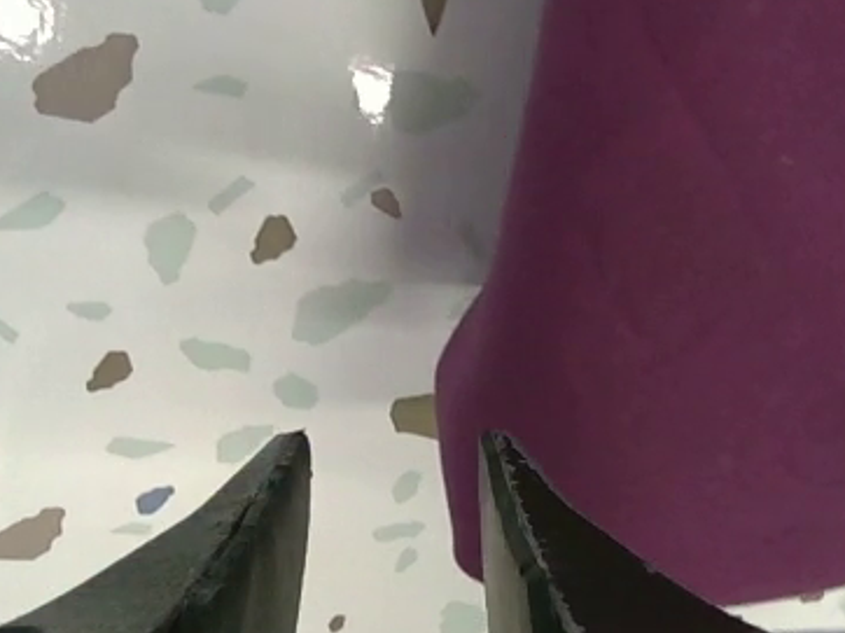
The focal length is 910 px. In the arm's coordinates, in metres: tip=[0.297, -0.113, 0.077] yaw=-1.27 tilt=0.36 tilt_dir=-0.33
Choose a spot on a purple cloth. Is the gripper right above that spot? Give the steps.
Purple cloth: at (834, 276)
Spot straight below the gripper: (342, 255)
Offset right in the picture ≈ 0.102 m
Offset up in the picture ≈ 0.000 m
Picture right, in the arm's axes = (cos(yaw), sin(yaw)) = (cos(-1.27), sin(-1.27)) = (0.296, -0.955)
Picture up, in the arm's axes = (-sin(yaw), cos(yaw)) = (0.955, 0.296)
Move = offset right × picture right + offset up × picture up = 0.102 × (0.296, -0.955) + 0.000 × (0.955, 0.296) = (0.030, -0.097) m
Target = tip + move = (0.297, -0.113) + (0.030, -0.097) = (0.327, -0.210) m
Length of the move = √(0.030² + (-0.097)²) = 0.102 m
Lined up (within 0.02 m)? 0.102 ≥ 0.02, so no
